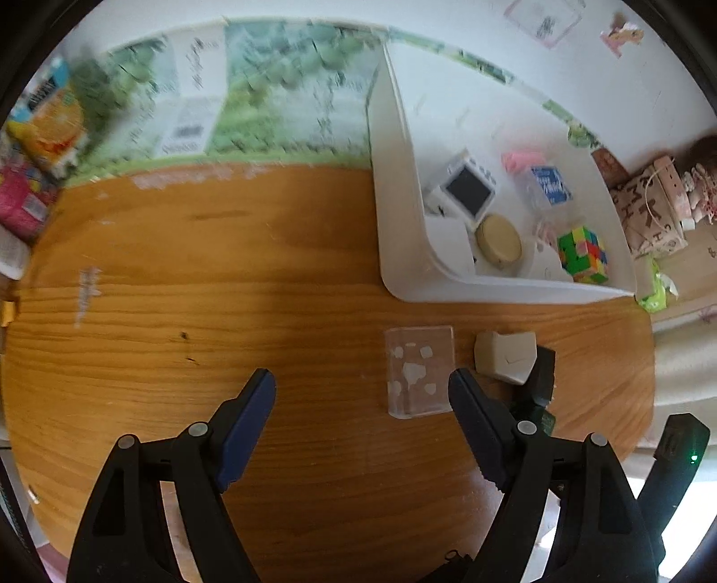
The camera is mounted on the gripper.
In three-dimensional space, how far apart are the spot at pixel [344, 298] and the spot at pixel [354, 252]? Roughly 3.6 centimetres.
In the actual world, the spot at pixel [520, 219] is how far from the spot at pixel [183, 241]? Roughly 32.8 centimetres.
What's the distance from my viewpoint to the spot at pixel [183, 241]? Roughly 17.1 centimetres.
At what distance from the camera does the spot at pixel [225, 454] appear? Roughly 6.3 centimetres.
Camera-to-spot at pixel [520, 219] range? Roughly 26.2 centimetres.
